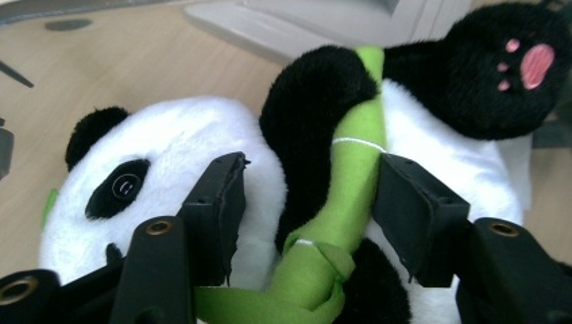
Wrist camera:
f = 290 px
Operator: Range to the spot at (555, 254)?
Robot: Along the camera's viewing axis, the spot at (555, 254) is 8 in out.
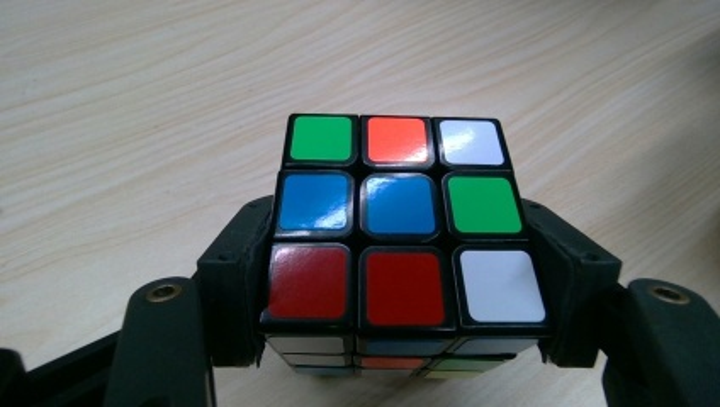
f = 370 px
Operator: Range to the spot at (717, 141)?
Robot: Along the camera's viewing axis, the spot at (717, 141) is 7 in out.
